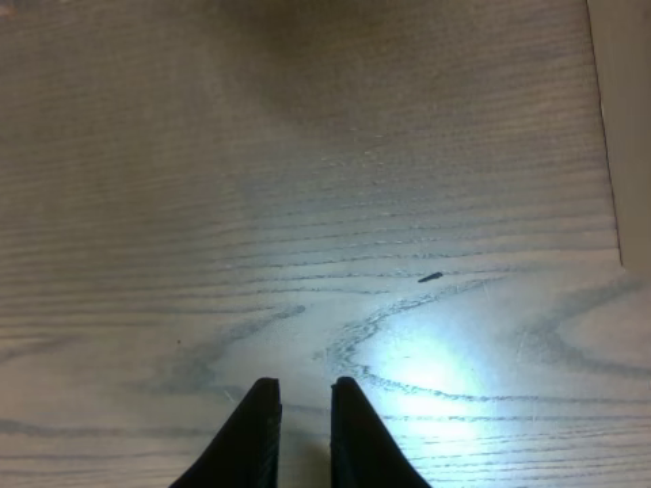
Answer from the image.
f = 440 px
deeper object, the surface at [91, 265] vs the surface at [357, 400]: The surface at [91, 265].
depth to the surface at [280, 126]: 23 centimetres.
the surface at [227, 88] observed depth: 23 centimetres.
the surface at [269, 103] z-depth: 23 centimetres.
